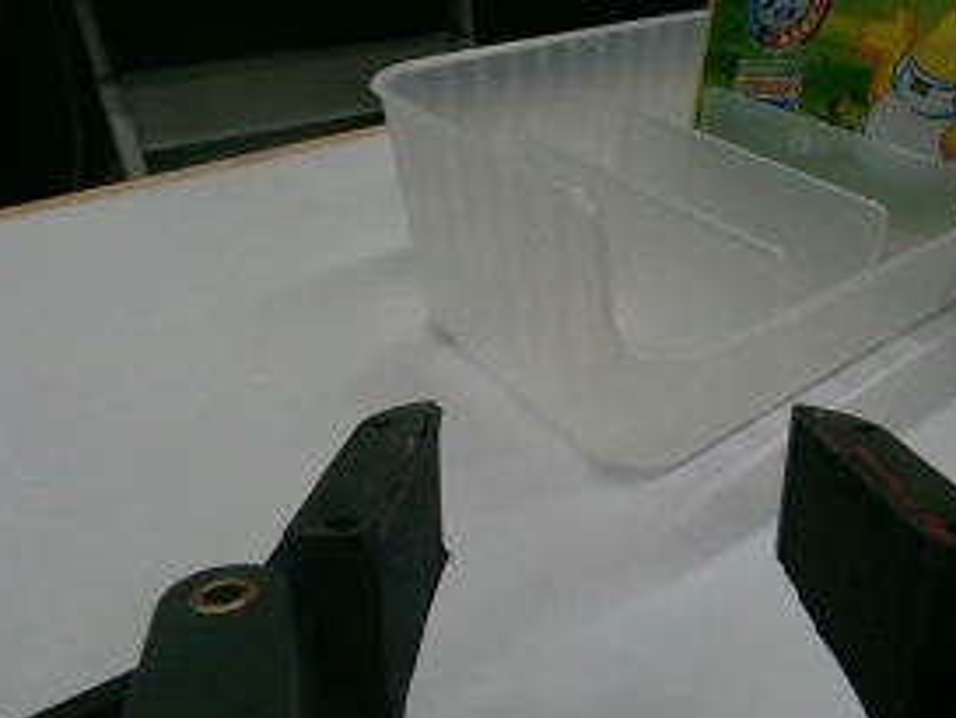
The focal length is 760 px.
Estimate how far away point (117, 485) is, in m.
0.231
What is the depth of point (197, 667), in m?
0.060
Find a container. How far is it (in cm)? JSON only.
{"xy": [667, 267], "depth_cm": 25.8}
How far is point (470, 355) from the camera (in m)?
0.285
